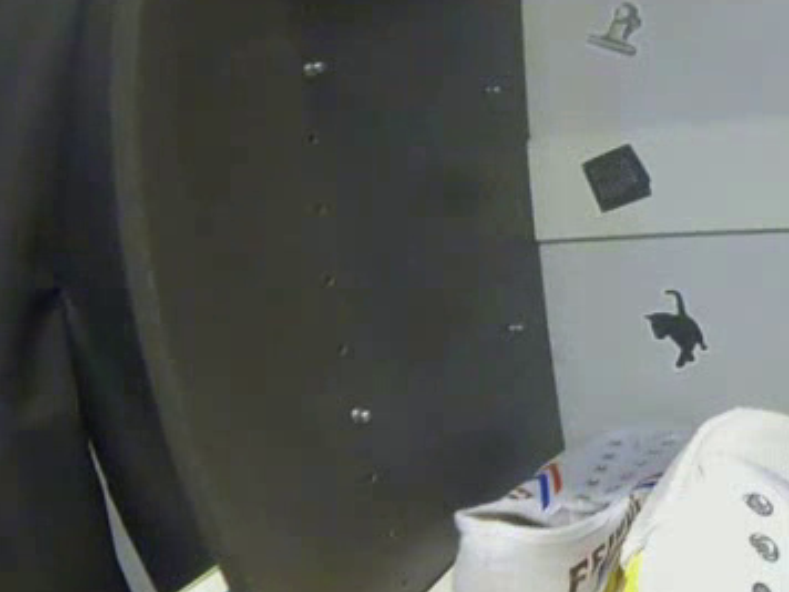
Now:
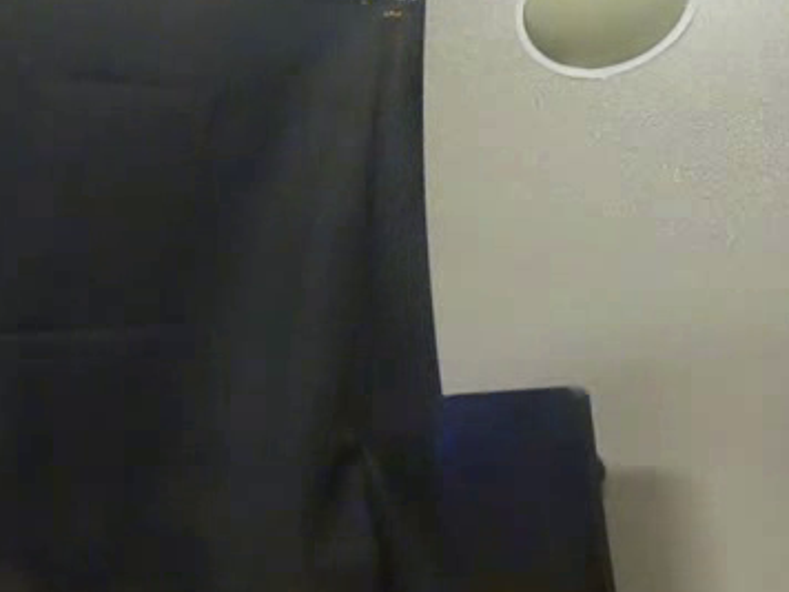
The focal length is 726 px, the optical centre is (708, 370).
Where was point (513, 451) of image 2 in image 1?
moved
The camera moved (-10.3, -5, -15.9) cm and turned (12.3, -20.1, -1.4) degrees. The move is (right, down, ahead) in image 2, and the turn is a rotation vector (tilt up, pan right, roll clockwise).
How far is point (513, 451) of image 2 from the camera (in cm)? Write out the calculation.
Match in image 1: it moved, so can't triangulate
Estimated depth ~ 13.3 cm
